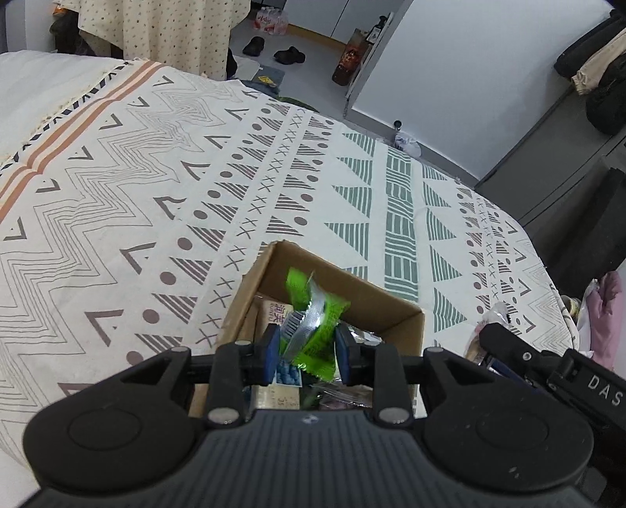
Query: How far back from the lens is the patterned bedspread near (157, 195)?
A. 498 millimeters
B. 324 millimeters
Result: B.
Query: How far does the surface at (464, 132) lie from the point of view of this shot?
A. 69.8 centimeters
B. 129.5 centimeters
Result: B.
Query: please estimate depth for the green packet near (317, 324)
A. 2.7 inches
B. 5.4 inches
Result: B.
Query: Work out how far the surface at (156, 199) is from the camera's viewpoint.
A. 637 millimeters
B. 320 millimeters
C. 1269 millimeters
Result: B.
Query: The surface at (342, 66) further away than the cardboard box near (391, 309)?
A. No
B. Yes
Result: B.
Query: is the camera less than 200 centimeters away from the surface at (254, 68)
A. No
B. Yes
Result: B.
